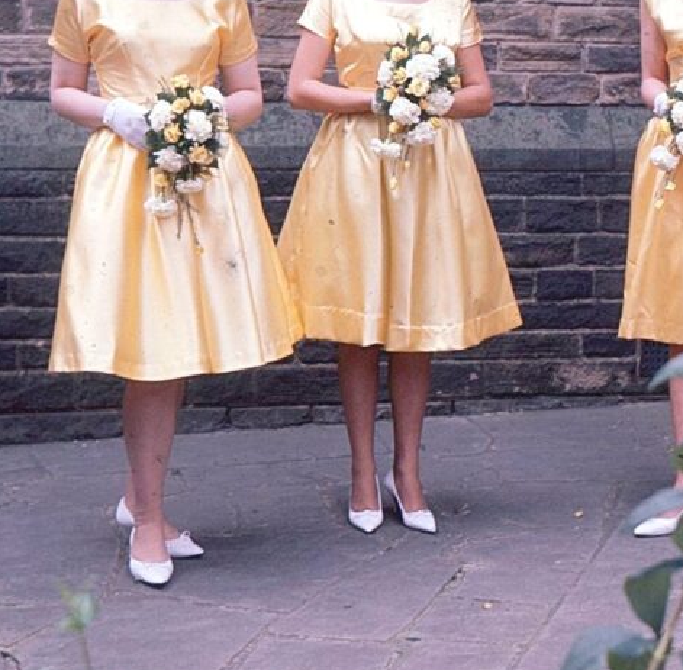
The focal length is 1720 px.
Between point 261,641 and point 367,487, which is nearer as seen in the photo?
point 261,641

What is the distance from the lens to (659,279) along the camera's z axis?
5655 millimetres

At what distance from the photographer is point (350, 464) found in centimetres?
663

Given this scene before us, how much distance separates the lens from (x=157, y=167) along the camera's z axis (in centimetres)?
495

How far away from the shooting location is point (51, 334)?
6.95 metres

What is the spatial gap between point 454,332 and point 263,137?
189 cm

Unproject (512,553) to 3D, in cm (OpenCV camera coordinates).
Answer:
(54, 68, 540)

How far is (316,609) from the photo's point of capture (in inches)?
192

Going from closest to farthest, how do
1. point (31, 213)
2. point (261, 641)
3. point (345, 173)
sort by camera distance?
point (261, 641), point (345, 173), point (31, 213)

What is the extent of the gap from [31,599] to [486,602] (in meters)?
1.32

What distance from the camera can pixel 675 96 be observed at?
17.7 ft

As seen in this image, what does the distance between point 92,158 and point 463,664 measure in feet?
6.21

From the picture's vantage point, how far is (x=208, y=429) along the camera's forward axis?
716 centimetres

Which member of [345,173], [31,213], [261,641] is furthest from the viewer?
[31,213]

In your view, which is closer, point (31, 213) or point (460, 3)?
point (460, 3)

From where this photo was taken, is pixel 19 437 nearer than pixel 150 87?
No

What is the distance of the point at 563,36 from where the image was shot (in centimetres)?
719

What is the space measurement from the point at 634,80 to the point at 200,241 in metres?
2.85

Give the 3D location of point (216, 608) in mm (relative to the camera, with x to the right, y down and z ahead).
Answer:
(-353, 775, 4918)

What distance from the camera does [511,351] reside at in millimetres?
7338

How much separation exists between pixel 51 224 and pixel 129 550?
6.18ft

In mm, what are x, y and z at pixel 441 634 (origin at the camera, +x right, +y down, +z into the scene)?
(270, 807, 4656)

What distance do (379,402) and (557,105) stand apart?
148cm
